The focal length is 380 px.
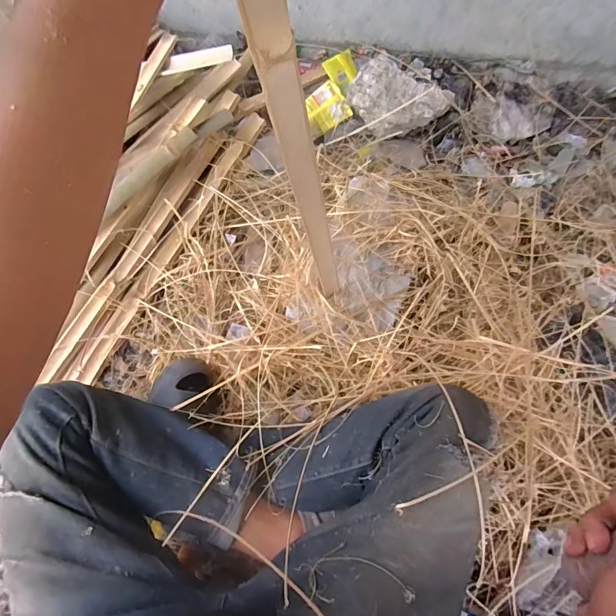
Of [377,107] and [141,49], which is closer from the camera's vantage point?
[141,49]

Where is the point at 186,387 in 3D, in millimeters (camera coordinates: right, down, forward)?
(-204, 133, 642)

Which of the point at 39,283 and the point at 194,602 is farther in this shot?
the point at 194,602

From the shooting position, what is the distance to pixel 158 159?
755 mm

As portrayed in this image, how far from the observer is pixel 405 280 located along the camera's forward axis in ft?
2.365

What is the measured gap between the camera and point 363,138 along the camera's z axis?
958 mm

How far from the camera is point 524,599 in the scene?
0.621 metres

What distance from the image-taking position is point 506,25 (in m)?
0.919

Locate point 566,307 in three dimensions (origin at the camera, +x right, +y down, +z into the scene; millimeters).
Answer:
(449, -1, 667)

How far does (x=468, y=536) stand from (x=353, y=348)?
323 mm

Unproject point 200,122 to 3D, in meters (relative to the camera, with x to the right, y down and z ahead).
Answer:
(-0.226, -0.389, 0.804)

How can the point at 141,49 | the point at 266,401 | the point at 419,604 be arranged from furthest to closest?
1. the point at 266,401
2. the point at 419,604
3. the point at 141,49

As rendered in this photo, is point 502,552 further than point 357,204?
No

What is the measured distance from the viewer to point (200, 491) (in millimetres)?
543

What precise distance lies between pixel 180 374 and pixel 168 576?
27.4cm

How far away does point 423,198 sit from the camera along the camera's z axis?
782mm

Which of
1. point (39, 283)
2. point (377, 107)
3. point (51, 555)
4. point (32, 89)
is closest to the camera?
point (32, 89)

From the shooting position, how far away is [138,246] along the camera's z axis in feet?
2.490

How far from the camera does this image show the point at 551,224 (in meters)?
0.848

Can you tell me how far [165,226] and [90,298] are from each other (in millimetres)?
198

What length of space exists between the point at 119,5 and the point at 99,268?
2.222 ft

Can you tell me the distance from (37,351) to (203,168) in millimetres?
701

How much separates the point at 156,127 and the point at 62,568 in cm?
78.1
